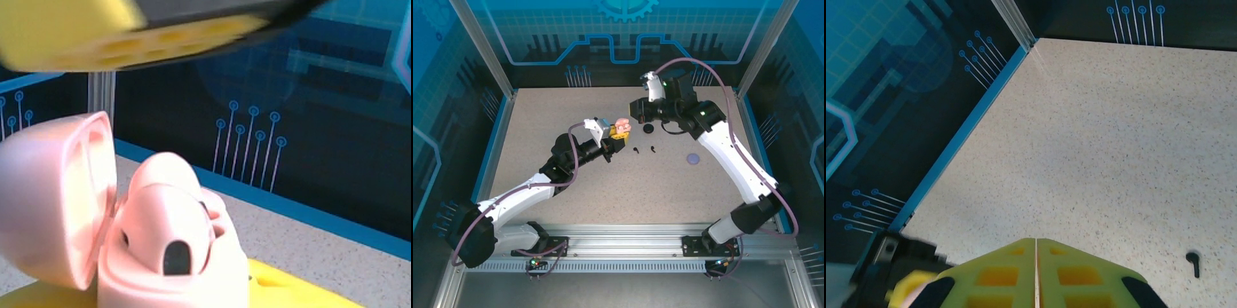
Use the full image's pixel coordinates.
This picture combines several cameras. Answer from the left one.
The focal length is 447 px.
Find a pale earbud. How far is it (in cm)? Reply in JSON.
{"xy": [177, 243], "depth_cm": 5.5}
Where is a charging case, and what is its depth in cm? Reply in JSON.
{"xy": [170, 306], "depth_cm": 5.1}
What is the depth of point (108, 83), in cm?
87.1
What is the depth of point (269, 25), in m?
0.126
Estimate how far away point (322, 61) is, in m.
0.663
